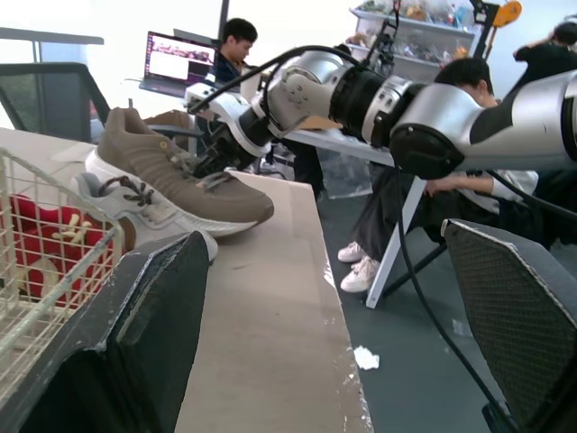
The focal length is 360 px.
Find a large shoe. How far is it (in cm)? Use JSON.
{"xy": [223, 207], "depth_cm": 40.6}
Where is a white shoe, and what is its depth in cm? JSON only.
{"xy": [155, 220], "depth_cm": 35.8}
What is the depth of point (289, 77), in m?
0.36
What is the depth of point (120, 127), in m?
0.43
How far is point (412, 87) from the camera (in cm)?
33.3
